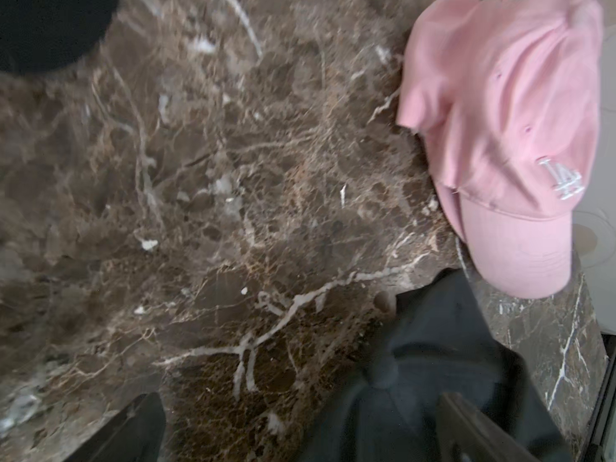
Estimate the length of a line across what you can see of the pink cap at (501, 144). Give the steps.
Real size ~ 15.0 cm
Endpoints: (424, 141), (595, 148)
Size in the image = sqrt((595 - 424)**2 + (148 - 141)**2) = 171 px
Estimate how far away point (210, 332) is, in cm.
15.7
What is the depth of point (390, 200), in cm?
24.1
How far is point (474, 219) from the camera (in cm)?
26.0
